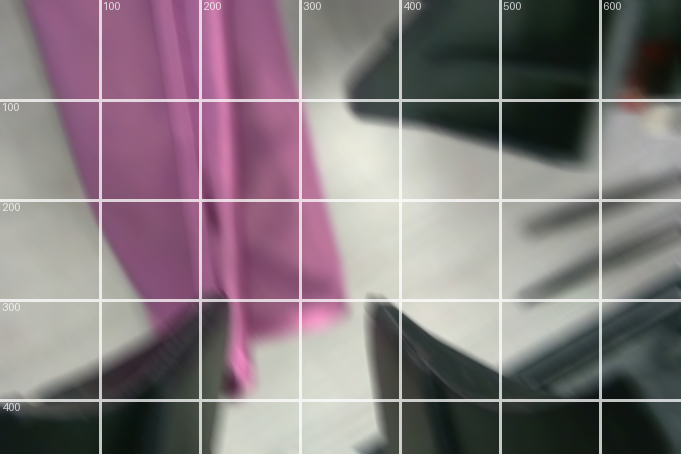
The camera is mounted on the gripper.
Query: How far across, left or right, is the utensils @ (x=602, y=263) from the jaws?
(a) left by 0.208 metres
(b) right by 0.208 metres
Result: (b)
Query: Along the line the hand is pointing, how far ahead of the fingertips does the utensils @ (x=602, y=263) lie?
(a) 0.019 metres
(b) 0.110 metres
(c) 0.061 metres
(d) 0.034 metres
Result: (b)
